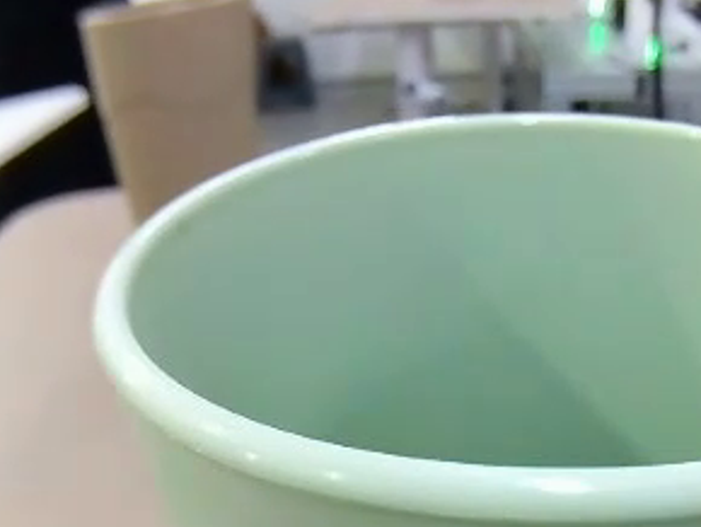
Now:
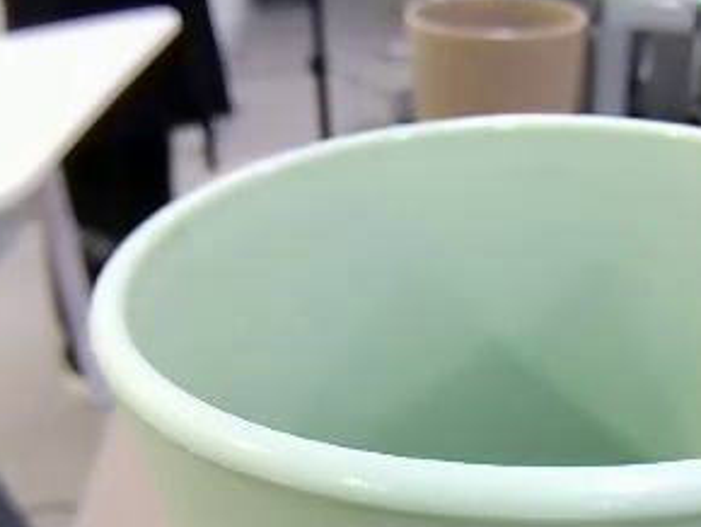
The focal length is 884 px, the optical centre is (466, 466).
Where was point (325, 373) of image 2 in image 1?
moved
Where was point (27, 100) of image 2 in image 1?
out of view
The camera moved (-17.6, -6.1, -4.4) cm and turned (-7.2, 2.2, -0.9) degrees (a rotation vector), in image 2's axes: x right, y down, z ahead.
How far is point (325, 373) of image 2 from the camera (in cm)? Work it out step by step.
Same point in image 1: it moved, so can't triangulate
Depth by eye ≈ 11.0 cm
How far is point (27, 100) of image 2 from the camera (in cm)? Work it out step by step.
Same point in image 1: out of view, so can't triangulate
Depth by eye ≈ 81.6 cm
